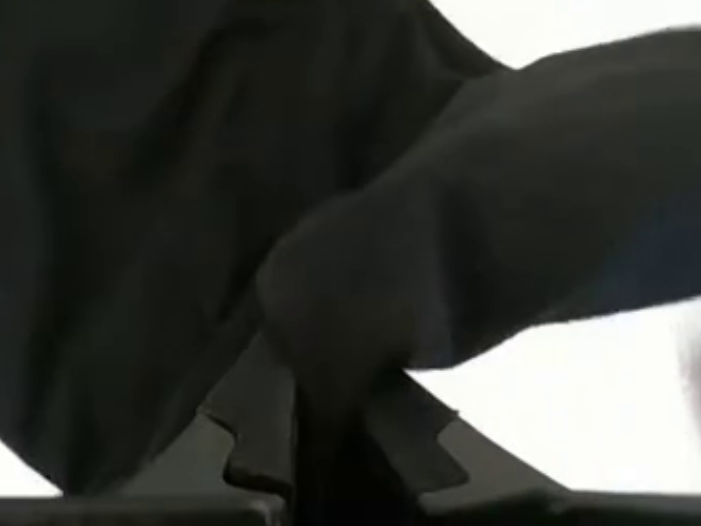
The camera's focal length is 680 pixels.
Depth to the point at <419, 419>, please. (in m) about 0.076 m
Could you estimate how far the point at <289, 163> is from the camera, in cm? about 25.4 cm
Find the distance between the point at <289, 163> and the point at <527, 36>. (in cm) about 11.8 cm
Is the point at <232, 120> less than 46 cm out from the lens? yes
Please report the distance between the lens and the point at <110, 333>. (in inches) about 9.7 in
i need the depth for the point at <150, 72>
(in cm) about 25.1 cm
